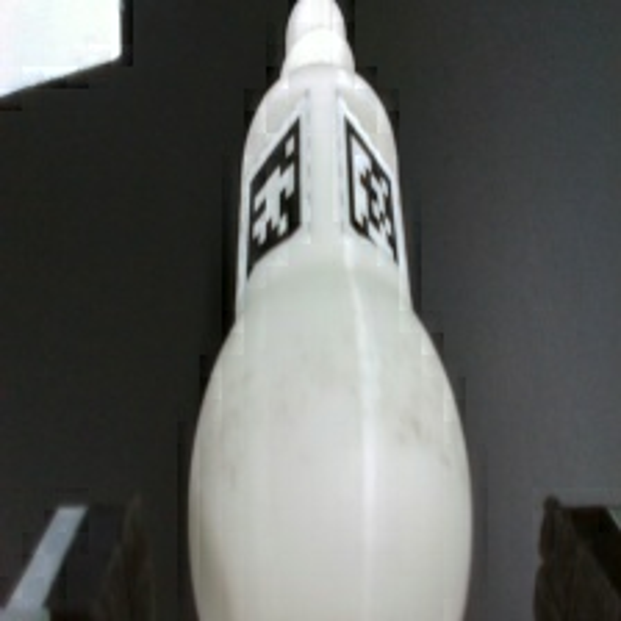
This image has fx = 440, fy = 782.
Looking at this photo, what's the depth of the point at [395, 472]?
7.4 centimetres

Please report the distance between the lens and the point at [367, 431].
7.4 centimetres

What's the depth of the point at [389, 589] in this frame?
7.1 centimetres

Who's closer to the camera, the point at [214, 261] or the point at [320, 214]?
the point at [320, 214]

